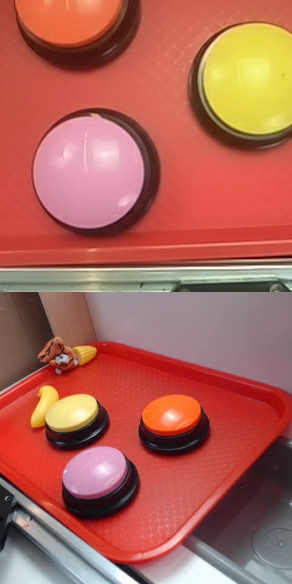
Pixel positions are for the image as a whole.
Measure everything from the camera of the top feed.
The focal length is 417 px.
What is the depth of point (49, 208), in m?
0.263
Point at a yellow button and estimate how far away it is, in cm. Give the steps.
Pixel: (258, 81)
Edges: (257, 23), (257, 135)
Apparent size = 135 - 23 = 112 px
Physical size ~ 7.1 cm
Depth = focal length * physical size / apparent size = 417 * 7.1 / 112 = 26.4 cm
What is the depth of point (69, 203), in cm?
26.1
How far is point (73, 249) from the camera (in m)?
0.281
